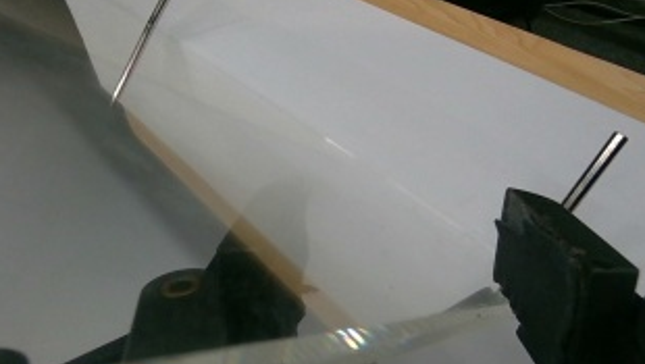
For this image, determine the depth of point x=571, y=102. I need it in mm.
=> 271
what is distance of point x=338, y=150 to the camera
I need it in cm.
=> 25.3
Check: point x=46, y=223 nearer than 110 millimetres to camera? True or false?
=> False
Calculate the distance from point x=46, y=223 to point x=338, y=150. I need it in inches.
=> 5.9
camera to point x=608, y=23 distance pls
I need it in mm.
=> 1636
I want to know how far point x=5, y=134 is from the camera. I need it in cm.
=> 28.2
